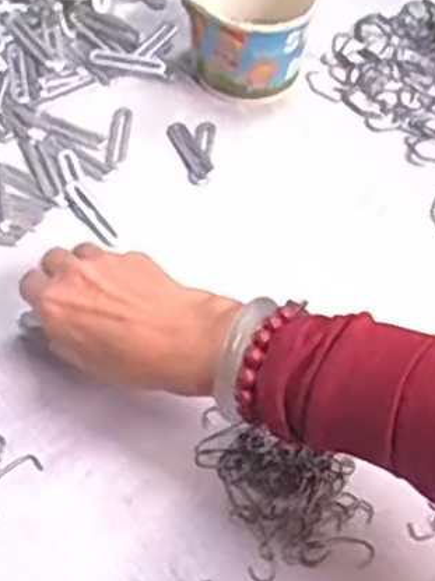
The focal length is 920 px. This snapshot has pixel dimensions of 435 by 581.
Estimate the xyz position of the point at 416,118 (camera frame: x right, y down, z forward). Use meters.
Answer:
(0.148, -0.128, 0.696)

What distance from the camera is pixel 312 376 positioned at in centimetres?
41.4

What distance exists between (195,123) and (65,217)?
12.8cm

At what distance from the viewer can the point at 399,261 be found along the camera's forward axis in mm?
621

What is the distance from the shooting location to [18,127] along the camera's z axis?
653 millimetres

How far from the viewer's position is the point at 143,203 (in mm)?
627

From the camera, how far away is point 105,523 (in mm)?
487

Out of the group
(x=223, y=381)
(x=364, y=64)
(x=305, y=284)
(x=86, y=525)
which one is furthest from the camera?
(x=364, y=64)

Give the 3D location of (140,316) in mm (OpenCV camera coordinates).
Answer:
(-39, 13, 462)

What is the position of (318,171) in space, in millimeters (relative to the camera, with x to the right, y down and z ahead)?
(71, -84, 655)

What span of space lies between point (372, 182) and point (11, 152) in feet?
0.826

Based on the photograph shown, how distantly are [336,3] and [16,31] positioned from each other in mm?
255

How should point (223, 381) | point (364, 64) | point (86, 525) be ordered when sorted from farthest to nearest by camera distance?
point (364, 64)
point (86, 525)
point (223, 381)

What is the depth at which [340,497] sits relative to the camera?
1.653ft

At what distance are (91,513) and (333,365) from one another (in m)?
0.167

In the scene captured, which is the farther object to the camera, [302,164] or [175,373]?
[302,164]

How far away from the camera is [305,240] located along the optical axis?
2.064 feet

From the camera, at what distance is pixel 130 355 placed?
18.02 inches

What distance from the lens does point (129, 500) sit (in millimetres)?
493

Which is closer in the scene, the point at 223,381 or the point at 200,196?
the point at 223,381

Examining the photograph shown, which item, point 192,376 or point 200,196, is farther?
point 200,196

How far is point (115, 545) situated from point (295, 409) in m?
0.134

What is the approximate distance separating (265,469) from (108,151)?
0.876ft
